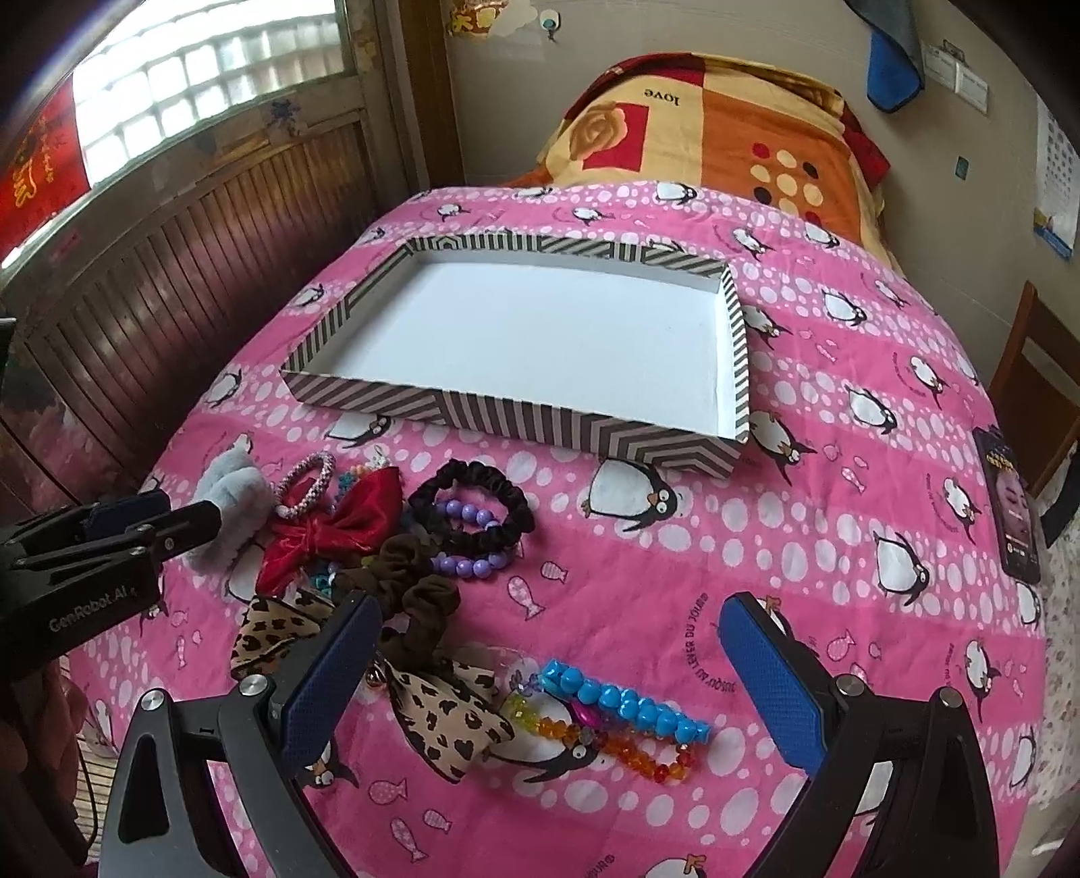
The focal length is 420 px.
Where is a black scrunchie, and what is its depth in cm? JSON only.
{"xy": [500, 537], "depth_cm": 20.3}
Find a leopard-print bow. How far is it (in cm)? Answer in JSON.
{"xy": [444, 711], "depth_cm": 14.5}
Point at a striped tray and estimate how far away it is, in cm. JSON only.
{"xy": [609, 437], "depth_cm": 22.9}
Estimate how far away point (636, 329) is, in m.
0.32
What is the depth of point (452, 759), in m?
0.13
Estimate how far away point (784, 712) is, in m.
0.07
